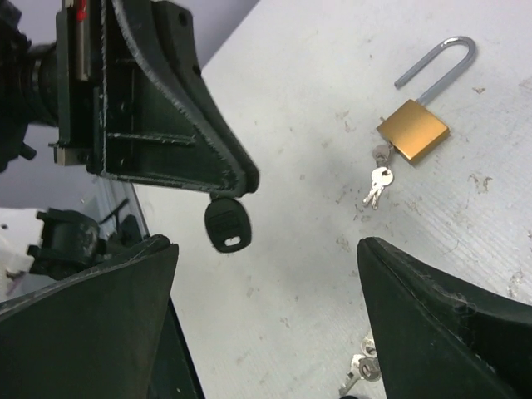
Hand placement for shoving the key @ (381, 176) toward the gripper: left or right side of it, from the camera's view?
a. left
b. right
Answer: b
Say someone nudges the brass padlock straight away from the middle of the picture. Would it slide left or right?
a. right
b. left
Answer: a
